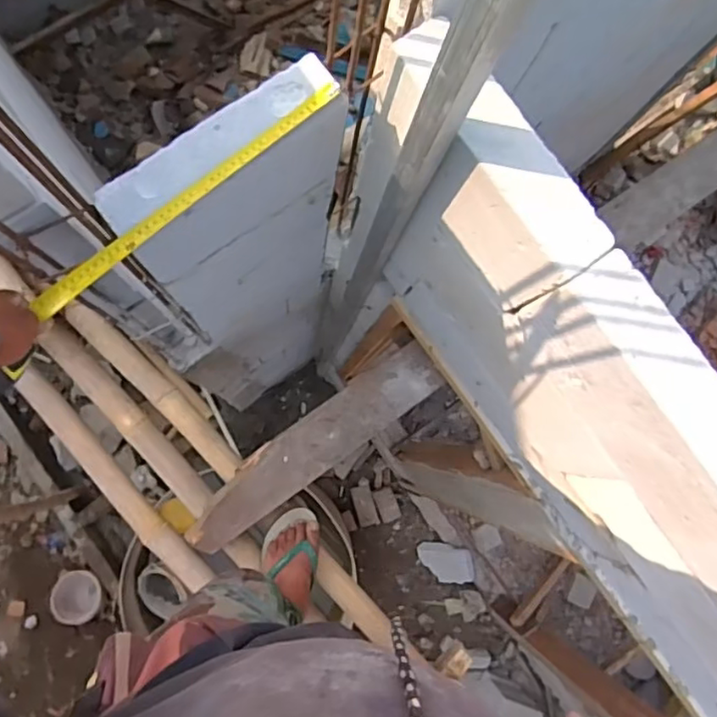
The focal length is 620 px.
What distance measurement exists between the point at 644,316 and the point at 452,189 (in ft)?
0.89

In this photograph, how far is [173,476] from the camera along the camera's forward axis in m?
1.37

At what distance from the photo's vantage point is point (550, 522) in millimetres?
1261

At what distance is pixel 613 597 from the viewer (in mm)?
1195

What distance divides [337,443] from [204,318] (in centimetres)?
39.3

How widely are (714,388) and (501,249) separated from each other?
0.28m

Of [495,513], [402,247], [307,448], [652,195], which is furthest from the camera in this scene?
[495,513]

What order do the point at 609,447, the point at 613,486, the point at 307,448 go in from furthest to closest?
the point at 307,448, the point at 613,486, the point at 609,447

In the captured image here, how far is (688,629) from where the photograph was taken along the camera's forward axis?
3.273 ft

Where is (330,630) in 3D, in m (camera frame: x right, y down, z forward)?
(-0.025, 0.250, 0.566)

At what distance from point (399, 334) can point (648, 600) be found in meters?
0.69

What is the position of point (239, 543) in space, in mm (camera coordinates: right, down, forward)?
(-264, 411, 1365)

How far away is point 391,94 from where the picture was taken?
745mm

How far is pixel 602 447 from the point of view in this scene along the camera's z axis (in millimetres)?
853

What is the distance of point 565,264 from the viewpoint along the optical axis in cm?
66.4

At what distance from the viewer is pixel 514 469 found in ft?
4.03

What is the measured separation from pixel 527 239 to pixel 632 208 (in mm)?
981

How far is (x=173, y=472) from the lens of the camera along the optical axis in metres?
1.37

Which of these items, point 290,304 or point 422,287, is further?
point 290,304

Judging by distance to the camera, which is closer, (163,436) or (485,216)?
(485,216)

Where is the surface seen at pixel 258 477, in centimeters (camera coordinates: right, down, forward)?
(-21.2, 25.3, 131.1)

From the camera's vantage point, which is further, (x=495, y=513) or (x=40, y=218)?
(x=495, y=513)

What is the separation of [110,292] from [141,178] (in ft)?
1.22
